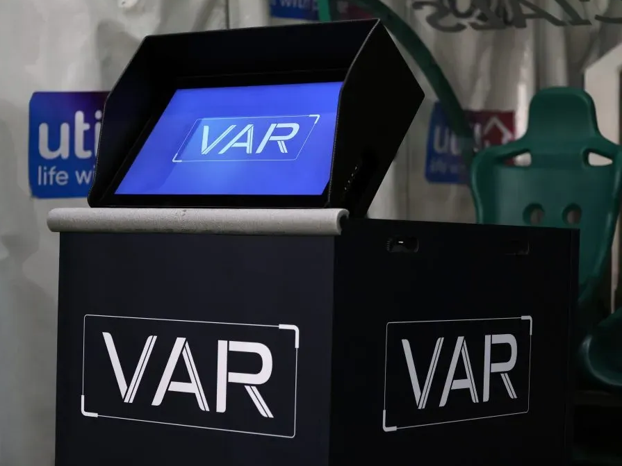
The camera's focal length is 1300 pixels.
> How long is the grey padded top rail seen at (x=197, y=221) at its longest point, in m? Reply in plain English.
That's around 0.7 m.
> Along the viewing direction, how far away is the var monitor seen at (x=235, y=148), in m? Reply in plain English.
Roughly 3.2 m.
